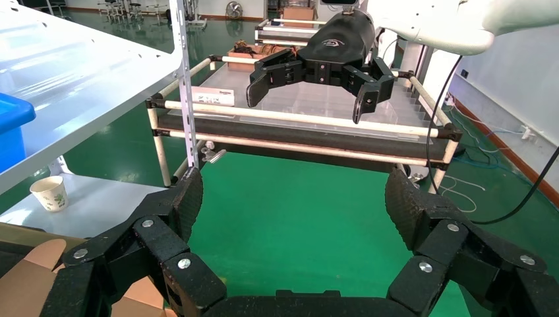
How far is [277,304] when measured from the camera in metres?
0.07

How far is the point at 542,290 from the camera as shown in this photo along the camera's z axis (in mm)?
80

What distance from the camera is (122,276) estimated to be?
0.10 metres

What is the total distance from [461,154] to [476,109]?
0.69 m

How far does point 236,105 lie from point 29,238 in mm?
746

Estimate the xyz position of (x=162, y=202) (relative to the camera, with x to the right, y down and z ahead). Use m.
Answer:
(-0.050, 0.017, 0.122)

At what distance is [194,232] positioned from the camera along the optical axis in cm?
59.9

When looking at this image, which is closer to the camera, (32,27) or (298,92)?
(32,27)

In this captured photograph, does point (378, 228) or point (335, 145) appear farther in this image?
point (335, 145)

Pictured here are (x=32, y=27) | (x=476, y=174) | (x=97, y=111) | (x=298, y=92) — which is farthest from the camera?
(x=476, y=174)

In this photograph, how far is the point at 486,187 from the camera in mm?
2064

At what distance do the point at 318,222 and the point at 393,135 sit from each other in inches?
20.91

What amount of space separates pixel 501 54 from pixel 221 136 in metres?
2.73

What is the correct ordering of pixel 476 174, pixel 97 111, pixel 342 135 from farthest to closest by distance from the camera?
1. pixel 476 174
2. pixel 342 135
3. pixel 97 111

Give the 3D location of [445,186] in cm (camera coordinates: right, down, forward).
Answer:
(119.5, 17.7, 205.6)

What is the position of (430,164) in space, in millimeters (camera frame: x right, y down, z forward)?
(521, 7, 988)

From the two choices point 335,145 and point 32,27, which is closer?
point 32,27

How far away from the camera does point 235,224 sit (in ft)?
2.05

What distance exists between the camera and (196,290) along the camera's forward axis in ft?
0.26

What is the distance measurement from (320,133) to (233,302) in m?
0.96

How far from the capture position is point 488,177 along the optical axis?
2.17 m

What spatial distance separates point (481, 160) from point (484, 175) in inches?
9.23

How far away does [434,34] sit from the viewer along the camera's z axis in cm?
50.1
